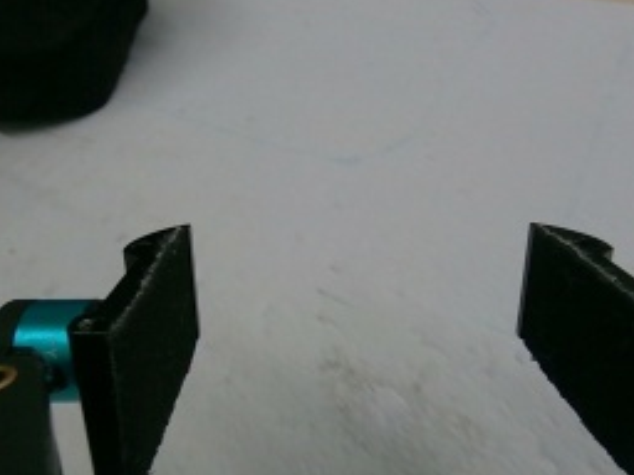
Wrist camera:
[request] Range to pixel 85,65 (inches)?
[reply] I'd say 10.4 inches.
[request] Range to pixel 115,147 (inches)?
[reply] I'd say 10.1 inches.
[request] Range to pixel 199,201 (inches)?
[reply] I'd say 8.9 inches.
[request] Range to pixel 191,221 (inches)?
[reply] I'd say 8.6 inches.
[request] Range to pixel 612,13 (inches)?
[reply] I'd say 12.5 inches.
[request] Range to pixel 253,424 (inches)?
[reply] I'd say 6.0 inches.
